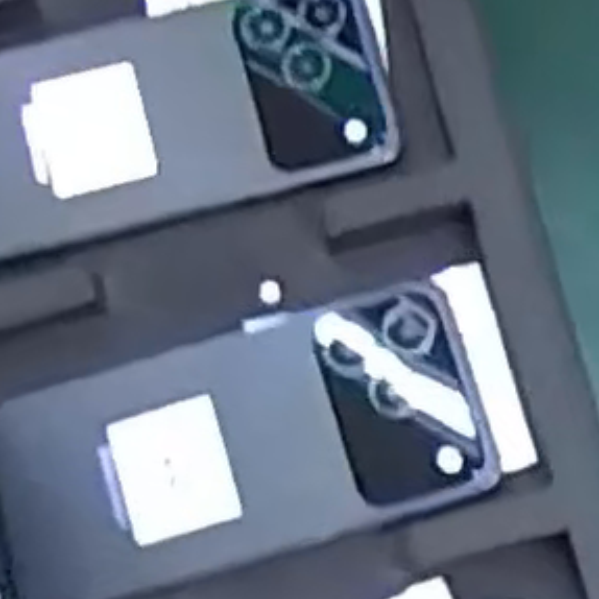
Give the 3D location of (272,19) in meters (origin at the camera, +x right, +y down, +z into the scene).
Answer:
(-0.009, -0.099, 0.518)

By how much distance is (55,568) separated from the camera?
1.566ft

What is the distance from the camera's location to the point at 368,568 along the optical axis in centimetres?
47.1

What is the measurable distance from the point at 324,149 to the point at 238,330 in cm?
7.0

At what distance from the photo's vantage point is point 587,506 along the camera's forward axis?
456 mm

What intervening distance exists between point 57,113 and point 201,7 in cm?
6.4

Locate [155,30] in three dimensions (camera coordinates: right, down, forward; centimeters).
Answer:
(-5.1, -9.5, 52.3)

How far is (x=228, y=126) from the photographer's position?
0.511m

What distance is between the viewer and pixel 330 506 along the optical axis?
47.6 cm

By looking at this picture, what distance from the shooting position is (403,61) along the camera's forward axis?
50.9cm

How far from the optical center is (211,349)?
49.8 cm

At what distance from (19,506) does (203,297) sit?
3.63 inches

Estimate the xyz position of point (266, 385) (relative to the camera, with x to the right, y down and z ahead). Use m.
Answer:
(-0.011, 0.029, 0.491)

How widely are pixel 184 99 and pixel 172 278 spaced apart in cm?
6.4

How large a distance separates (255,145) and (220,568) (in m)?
0.146

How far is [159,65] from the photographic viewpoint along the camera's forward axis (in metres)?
0.521

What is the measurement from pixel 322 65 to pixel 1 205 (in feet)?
0.397

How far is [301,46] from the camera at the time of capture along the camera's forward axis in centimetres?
51.5
